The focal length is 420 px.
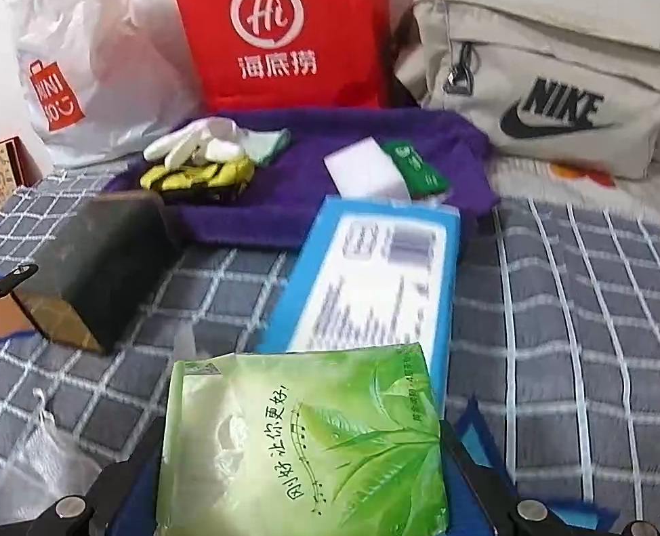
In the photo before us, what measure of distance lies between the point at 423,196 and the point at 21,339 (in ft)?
1.194

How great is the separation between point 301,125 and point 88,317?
0.323 m

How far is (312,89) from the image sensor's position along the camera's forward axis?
0.456 meters

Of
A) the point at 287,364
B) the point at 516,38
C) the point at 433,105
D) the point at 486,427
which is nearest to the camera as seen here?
the point at 287,364

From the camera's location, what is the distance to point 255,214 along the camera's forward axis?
0.307m

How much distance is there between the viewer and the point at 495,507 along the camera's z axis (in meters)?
0.070

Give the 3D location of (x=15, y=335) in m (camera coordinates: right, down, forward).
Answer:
(-0.270, 0.050, 0.283)

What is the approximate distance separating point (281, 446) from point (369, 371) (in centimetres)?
3.0

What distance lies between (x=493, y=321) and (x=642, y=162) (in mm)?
334

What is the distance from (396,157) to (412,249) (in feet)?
0.705

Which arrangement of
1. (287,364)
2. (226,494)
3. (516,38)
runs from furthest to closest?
1. (516,38)
2. (287,364)
3. (226,494)

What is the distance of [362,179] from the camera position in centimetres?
32.9

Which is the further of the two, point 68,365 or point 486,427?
point 68,365

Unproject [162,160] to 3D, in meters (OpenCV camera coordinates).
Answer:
(-0.175, -0.118, 0.410)

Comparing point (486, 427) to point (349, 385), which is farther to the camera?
point (486, 427)

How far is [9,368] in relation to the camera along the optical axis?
0.257 m

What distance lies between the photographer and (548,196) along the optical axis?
368mm

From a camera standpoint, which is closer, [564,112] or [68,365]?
[68,365]

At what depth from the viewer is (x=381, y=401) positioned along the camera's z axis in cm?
10.3

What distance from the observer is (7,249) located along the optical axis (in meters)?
0.393

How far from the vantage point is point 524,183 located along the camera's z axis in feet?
1.268

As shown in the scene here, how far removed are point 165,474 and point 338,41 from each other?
1.457 feet

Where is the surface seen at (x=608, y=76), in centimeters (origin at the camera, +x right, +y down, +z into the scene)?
(30.0, -21.5, 34.3)
